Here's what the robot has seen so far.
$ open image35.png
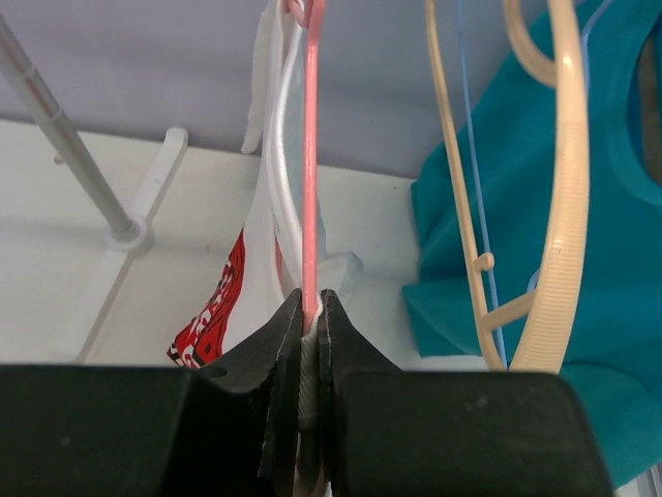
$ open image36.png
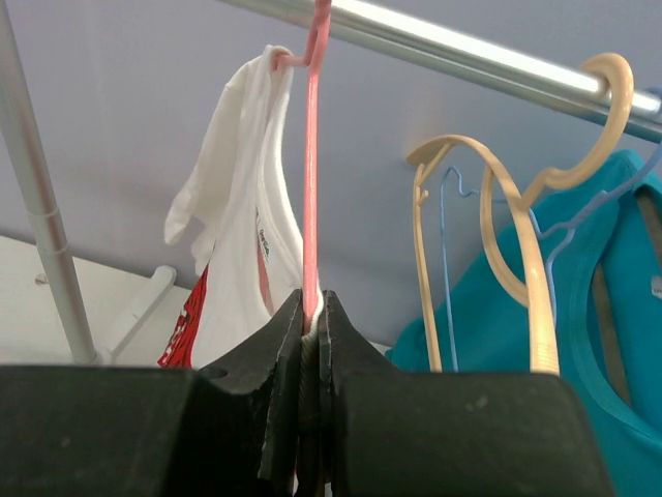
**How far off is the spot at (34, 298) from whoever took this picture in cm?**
57 centimetres

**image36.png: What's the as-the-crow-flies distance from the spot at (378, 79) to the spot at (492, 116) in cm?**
12 centimetres

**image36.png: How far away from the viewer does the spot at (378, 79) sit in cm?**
41 centimetres

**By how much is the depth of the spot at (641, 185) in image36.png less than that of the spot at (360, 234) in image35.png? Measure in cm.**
31 centimetres

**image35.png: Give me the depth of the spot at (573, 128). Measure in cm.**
17 centimetres

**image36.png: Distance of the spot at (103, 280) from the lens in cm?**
62 centimetres

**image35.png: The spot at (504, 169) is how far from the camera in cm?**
41 centimetres

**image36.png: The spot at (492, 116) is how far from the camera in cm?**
41 centimetres

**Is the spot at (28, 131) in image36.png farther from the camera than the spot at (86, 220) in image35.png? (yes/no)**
No

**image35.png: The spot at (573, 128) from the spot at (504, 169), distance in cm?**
25 centimetres

